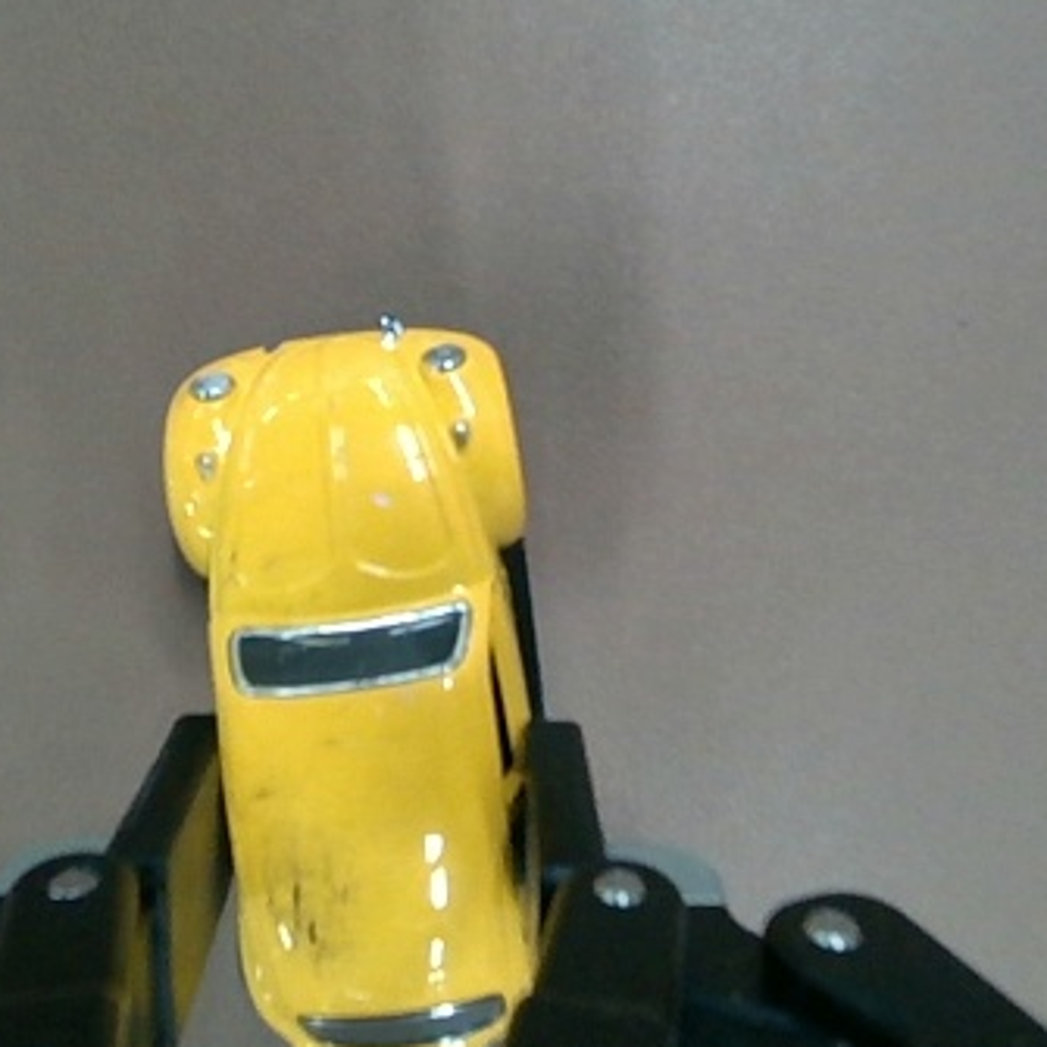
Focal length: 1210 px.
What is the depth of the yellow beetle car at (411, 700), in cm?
15.4
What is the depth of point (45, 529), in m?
0.181
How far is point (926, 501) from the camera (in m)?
0.180
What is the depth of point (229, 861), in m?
0.154
